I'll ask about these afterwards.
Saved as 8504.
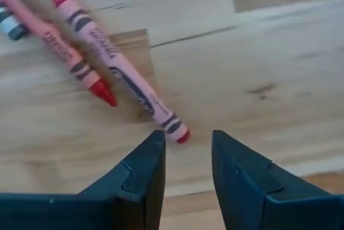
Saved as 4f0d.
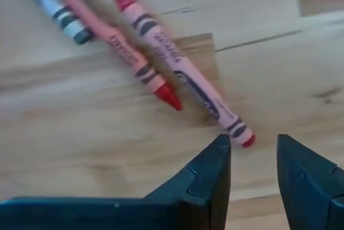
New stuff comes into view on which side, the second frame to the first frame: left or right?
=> Right.
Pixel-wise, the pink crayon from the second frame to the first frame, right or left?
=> Left.
